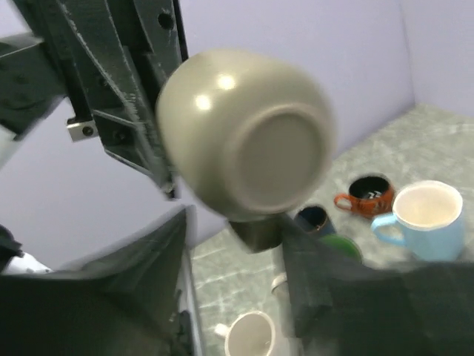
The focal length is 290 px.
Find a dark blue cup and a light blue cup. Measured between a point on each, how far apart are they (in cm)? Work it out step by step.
Dark blue cup: at (313, 219), depth ≈ 55.3 cm
Light blue cup: at (426, 214), depth ≈ 41.4 cm
Difference across the image ≈ 13.2 cm
Depth difference = 55.3 - 41.4 = 13.9 cm
Straight-line distance = √(difference across the image² + depth difference²) = √(13.2² + 13.9²) = 19.2 cm
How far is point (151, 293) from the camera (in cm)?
9.4
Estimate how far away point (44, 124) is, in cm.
54.0
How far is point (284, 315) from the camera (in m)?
0.499
